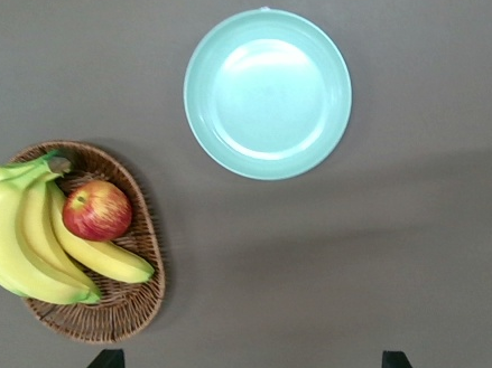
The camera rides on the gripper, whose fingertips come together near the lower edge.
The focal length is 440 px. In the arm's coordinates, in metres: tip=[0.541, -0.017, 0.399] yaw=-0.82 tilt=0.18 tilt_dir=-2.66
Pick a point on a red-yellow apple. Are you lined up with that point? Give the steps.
Red-yellow apple: pixel (98, 210)
Where the gripper would land: (288, 166)
Error right in the picture ≈ -0.224 m
Error up in the picture ≈ -0.041 m
Picture right, in the arm's axes = (cos(yaw), sin(yaw)) = (cos(-0.82), sin(-0.82)) = (0.682, -0.731)
Picture up, in the arm's axes = (-sin(yaw), cos(yaw)) = (0.731, 0.682)
Move = error right × picture right + error up × picture up = -0.224 × (0.682, -0.731) + (-0.041) × (0.731, 0.682) = (-0.183, 0.136) m
Target = tip + move = (0.541, -0.017) + (-0.183, 0.136) = (0.358, 0.119) m
Length of the move = √((-0.183)² + 0.136²) = 0.228 m
Lined up (within 0.02 m)? 0.228 ≥ 0.02, so no
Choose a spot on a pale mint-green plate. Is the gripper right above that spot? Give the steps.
Pale mint-green plate: pixel (268, 84)
Where the gripper would land: (288, 166)
Error right in the picture ≈ -0.024 m
Error up in the picture ≈ 0.099 m
Picture right, in the arm's axes = (cos(yaw), sin(yaw)) = (cos(-0.82), sin(-0.82)) = (0.682, -0.731)
Picture up, in the arm's axes = (-sin(yaw), cos(yaw)) = (0.731, 0.682)
Move = error right × picture right + error up × picture up = -0.024 × (0.682, -0.731) + 0.099 × (0.731, 0.682) = (0.056, 0.085) m
Target = tip + move = (0.541, -0.017) + (0.056, 0.085) = (0.597, 0.068) m
Length of the move = √(0.056² + 0.085²) = 0.102 m
Lined up (within 0.02 m)? 0.102 ≥ 0.02, so no
